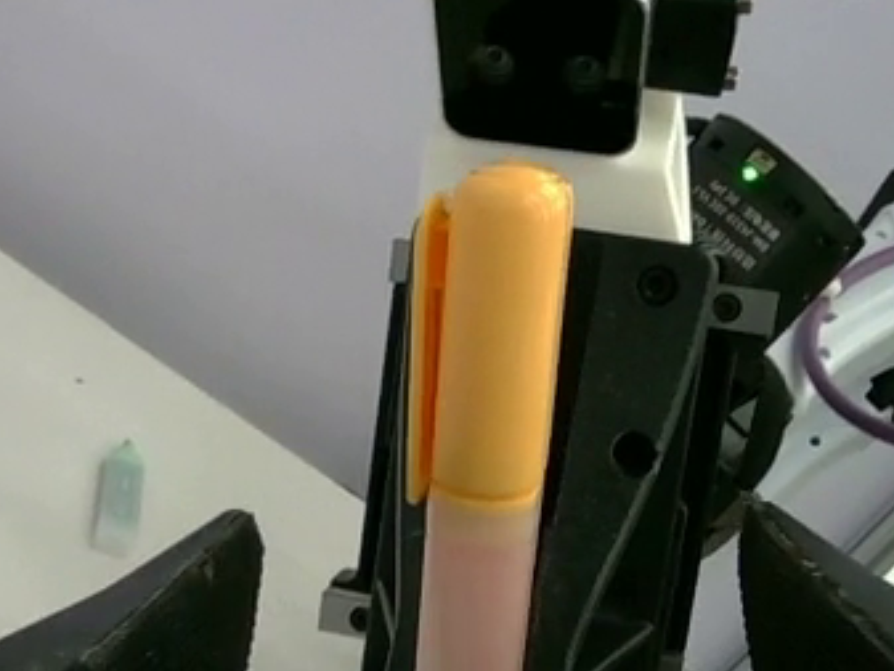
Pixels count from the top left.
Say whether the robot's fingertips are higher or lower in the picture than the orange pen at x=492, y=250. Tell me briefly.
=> In the picture, the robot's fingertips appear lower than the orange pen at x=492, y=250.
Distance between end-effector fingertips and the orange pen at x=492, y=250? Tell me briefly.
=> The fingertips are 0.050 meters from the orange pen at x=492, y=250.
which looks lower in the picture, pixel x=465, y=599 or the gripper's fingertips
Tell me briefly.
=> In the picture, pixel x=465, y=599 appears lower than the gripper's fingertips.
